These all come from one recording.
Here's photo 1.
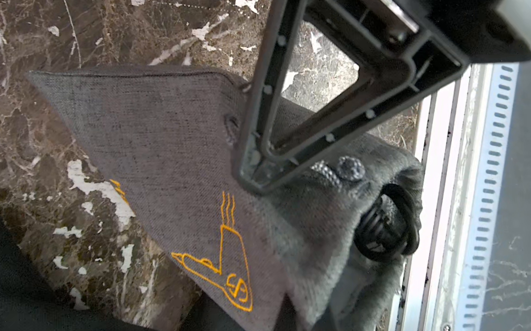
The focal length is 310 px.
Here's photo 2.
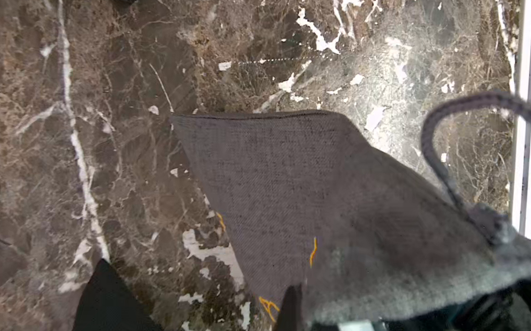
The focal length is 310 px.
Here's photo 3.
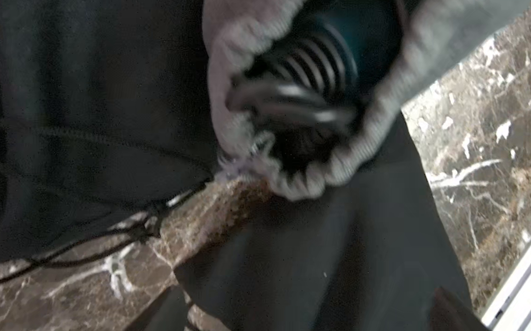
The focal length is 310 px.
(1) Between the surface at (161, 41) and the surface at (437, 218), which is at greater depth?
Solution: The surface at (437, 218).
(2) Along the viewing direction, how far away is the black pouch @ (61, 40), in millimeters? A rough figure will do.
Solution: About 148 millimetres.
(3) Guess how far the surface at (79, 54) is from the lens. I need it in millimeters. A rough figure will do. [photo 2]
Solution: About 263 millimetres.
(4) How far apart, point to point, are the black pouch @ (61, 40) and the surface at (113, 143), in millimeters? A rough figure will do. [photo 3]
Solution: About 49 millimetres.
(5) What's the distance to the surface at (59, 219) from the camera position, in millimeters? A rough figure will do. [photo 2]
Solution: About 283 millimetres.
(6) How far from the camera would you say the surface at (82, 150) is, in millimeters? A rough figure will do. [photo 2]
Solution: About 275 millimetres.
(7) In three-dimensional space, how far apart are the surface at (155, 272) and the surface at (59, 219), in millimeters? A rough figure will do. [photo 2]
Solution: About 86 millimetres.
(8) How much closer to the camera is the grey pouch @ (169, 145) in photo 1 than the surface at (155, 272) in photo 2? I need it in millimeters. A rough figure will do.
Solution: 100 millimetres.
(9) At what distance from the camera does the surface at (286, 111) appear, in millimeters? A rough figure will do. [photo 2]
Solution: About 274 millimetres.
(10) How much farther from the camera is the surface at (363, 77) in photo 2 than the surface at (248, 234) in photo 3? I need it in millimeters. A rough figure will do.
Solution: 70 millimetres.
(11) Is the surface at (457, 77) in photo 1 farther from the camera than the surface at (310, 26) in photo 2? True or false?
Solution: False.
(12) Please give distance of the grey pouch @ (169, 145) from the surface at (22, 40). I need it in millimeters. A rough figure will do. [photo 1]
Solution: About 175 millimetres.
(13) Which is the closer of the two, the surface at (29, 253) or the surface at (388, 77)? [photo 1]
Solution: The surface at (388, 77).
